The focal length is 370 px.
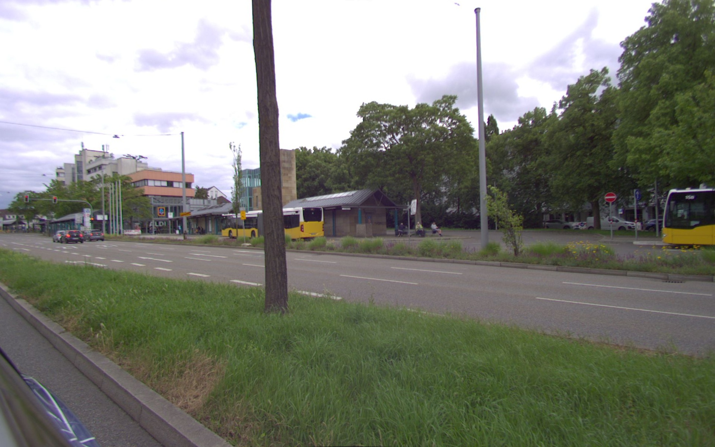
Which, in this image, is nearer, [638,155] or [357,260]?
[357,260]

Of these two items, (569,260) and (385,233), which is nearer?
(569,260)

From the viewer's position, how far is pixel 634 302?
7415 millimetres

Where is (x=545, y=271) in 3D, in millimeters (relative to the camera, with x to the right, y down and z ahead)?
(6682, 1661, 12828)

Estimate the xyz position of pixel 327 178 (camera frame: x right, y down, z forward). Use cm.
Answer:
(-468, -829, 7198)

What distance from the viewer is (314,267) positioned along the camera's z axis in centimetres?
1447

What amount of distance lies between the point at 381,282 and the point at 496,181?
136 feet

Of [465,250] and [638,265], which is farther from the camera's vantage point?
[465,250]

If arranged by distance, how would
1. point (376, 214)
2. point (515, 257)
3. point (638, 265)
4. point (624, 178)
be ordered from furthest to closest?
point (376, 214)
point (624, 178)
point (515, 257)
point (638, 265)

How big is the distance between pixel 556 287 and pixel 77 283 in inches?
430

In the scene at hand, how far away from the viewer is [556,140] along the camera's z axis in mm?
34759

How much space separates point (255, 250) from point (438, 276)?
57.9 feet

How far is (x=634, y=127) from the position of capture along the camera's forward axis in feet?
78.1

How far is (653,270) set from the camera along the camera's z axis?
11.4 meters

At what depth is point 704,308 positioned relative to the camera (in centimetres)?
666

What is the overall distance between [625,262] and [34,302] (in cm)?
1570

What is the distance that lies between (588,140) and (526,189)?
34.7ft

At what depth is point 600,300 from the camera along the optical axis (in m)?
7.61

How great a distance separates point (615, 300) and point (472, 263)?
7.67 meters

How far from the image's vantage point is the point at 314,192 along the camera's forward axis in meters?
74.1

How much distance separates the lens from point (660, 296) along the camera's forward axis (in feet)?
26.4

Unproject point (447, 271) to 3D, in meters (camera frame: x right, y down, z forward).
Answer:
(3.34, 1.67, 12.98)

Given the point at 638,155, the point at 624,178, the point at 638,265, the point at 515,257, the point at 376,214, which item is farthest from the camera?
the point at 376,214
